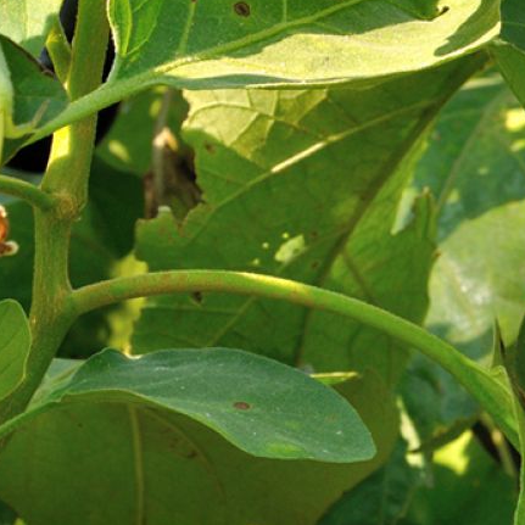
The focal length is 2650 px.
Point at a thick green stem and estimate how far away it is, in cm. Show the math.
Pixel: (317, 303)
Endpoints: (78, 291), (508, 389)
Span in the image = √((508 − 78)² + (389 − 291)²) = 441 px
Physical span ≈ 10.3 cm
Distance from the camera = focal length × physical span / span in the image = 2650 × 10.3 / 441 = 61.9 cm
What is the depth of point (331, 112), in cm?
73.5
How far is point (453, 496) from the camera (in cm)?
85.3
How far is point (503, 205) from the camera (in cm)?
82.6
